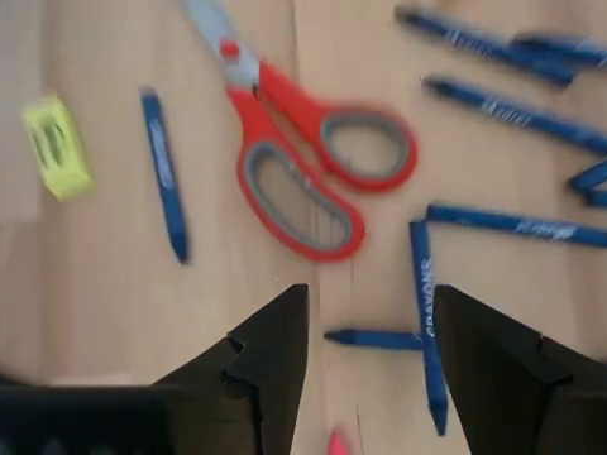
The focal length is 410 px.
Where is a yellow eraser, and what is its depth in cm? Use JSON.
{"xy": [56, 147], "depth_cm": 20.4}
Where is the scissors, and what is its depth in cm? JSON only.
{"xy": [259, 121], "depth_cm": 19.2}
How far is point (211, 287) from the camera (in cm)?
19.0
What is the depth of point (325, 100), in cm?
19.6
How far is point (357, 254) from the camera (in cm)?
18.5
